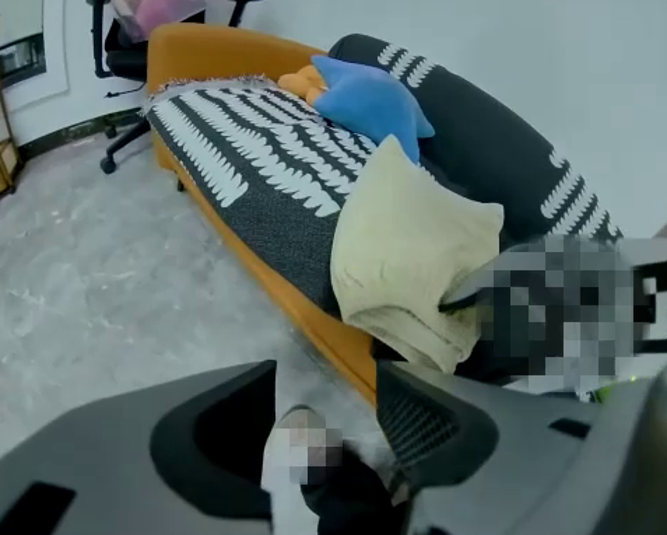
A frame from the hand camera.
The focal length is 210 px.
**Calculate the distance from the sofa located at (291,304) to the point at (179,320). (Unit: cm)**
35.3

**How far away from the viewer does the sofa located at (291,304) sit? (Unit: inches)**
10.3

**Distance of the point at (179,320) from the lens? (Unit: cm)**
41.9

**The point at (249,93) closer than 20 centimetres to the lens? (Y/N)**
N.

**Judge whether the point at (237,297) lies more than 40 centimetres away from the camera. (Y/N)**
Y.

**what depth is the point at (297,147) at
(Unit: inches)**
11.6

